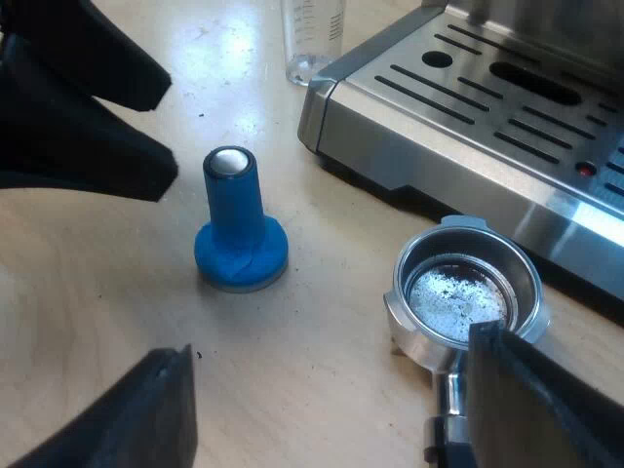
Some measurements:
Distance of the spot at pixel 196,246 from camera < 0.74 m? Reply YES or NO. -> YES.
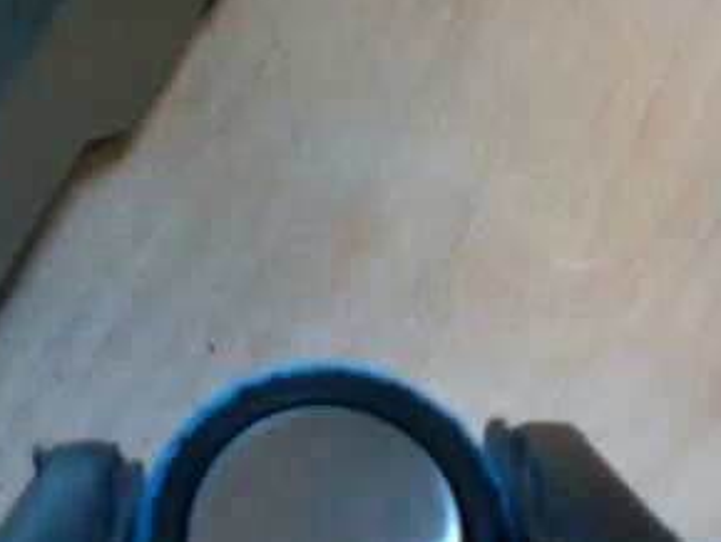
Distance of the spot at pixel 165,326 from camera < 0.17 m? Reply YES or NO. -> NO.
